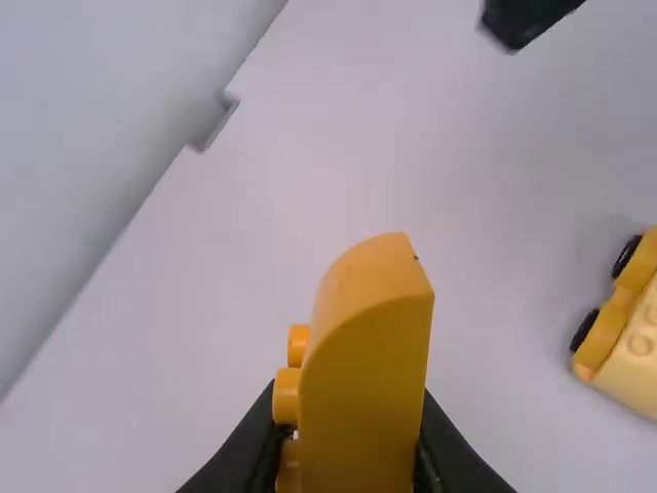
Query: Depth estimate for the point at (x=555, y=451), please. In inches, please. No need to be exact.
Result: about 8 inches
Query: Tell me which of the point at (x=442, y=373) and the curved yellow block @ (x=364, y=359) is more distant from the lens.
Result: the point at (x=442, y=373)
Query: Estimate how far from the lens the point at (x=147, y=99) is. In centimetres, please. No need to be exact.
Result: about 38 centimetres
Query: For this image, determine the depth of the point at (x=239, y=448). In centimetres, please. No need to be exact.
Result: about 6 centimetres
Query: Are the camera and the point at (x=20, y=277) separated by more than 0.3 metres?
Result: yes
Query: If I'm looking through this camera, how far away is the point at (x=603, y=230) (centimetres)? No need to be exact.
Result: about 24 centimetres
